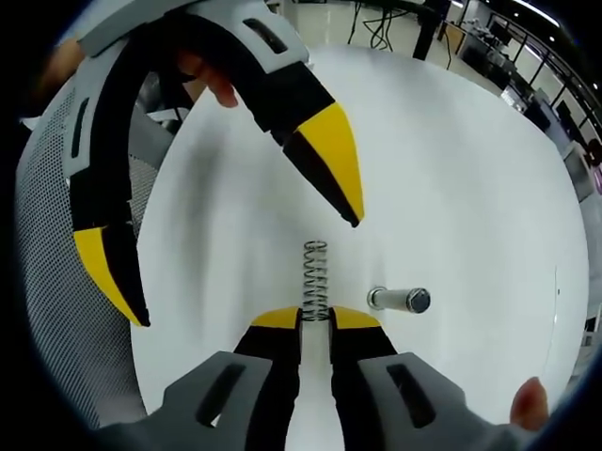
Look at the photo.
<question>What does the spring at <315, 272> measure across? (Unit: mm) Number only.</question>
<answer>16</answer>
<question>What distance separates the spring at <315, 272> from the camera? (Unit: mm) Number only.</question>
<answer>127</answer>
